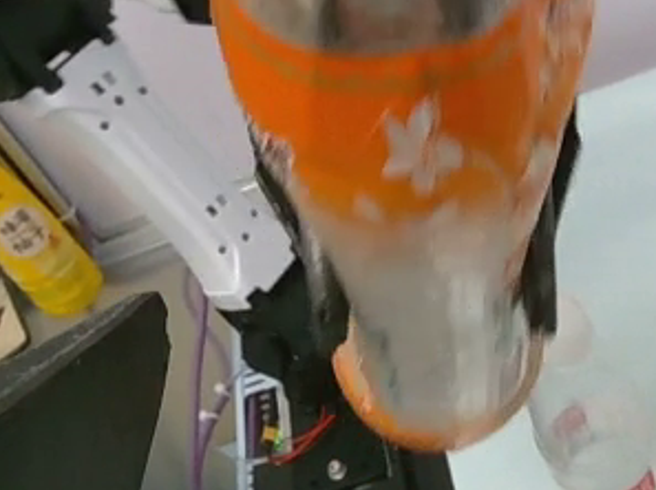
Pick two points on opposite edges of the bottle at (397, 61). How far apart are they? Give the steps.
Real size ≈ 5.7 cm
Endpoints: (226, 61), (582, 61)
Size in the image = 582 - 226 = 356 px
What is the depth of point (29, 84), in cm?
49.9
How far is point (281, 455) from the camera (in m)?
0.662
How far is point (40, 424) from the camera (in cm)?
9.9
